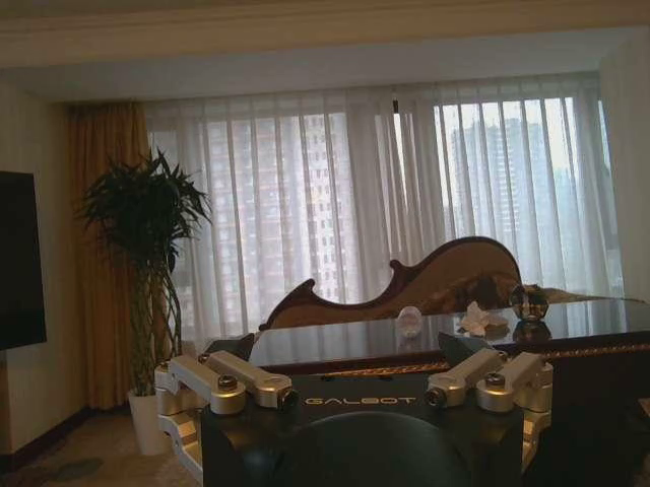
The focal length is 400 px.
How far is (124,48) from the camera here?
86.65 inches

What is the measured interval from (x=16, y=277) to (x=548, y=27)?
3229 millimetres

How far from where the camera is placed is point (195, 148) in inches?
122.30

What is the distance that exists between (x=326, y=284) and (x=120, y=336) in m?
1.555

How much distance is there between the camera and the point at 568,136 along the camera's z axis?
127.70 inches

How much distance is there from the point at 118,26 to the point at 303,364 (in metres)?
2.286

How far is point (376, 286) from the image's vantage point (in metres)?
3.134

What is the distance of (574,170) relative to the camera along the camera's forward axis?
127.47 inches

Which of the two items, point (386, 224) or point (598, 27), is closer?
point (598, 27)

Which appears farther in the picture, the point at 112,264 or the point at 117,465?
the point at 112,264

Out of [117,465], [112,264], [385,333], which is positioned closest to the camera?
[385,333]

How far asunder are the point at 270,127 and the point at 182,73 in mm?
814

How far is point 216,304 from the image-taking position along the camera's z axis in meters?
3.087

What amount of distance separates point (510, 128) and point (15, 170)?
3494 mm

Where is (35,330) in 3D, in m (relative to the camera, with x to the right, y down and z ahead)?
(-1.558, 0.435, 2.125)

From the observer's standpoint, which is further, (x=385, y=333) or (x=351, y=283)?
(x=351, y=283)

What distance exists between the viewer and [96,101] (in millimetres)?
2845

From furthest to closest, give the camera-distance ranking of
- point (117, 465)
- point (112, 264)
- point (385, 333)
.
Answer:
point (112, 264) → point (117, 465) → point (385, 333)

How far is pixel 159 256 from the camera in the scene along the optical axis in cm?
235.4

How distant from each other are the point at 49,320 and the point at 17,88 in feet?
4.785

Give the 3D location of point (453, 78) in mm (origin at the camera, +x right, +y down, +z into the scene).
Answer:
(946, -1268, 2956)

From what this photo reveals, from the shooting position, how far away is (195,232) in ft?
9.931

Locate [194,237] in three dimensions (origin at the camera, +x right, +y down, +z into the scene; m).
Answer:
(-1.001, -0.085, 3.041)
